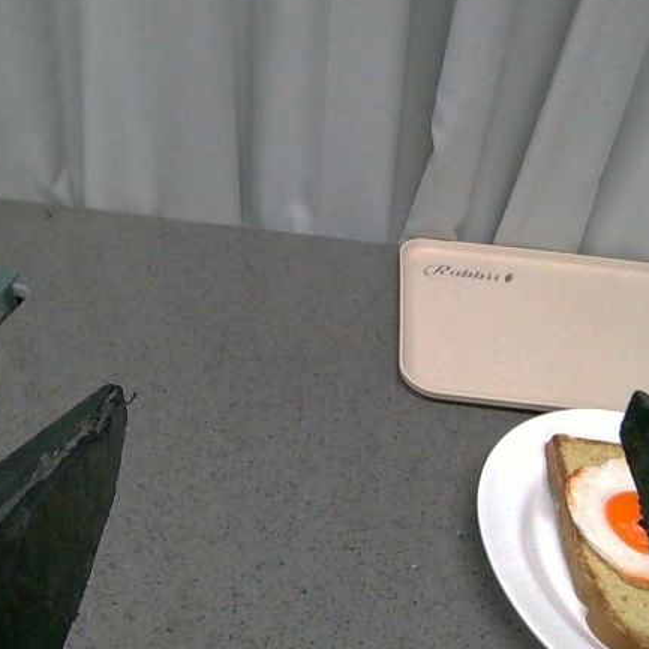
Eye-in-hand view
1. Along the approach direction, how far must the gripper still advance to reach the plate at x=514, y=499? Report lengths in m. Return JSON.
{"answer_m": 0.192}
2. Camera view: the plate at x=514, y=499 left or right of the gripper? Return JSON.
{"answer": "right"}
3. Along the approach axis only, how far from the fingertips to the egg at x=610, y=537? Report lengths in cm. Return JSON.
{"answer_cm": 15.8}
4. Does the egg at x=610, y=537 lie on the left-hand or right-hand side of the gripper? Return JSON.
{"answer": "right"}
